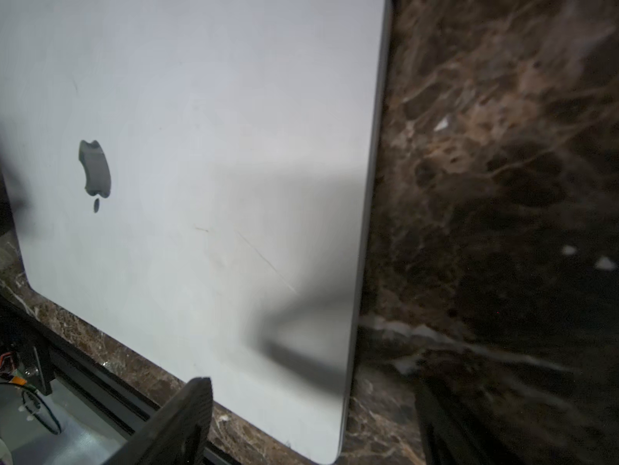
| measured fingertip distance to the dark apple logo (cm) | 16.0 |
